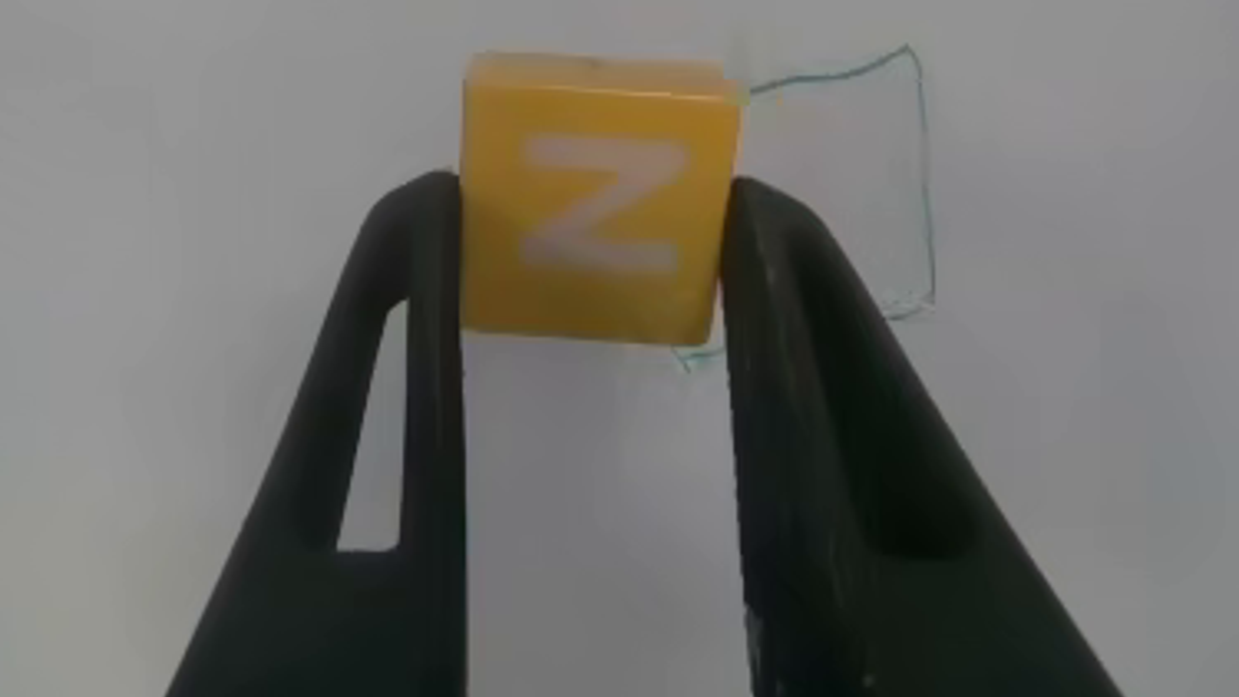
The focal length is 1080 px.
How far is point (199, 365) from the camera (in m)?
0.207
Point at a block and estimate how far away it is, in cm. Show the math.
Position in the image: (596, 137)
Endpoints: (587, 339), (605, 62)
Size in the image = √((605 - 587)² + (339 - 62)²) = 278 px
Actual size ≈ 3.3 cm
Distance from the camera = focal length × actual size / size in the image = 1080 × 3.3 / 278 = 12.8 cm
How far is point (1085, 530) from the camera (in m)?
0.223
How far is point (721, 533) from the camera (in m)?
0.222
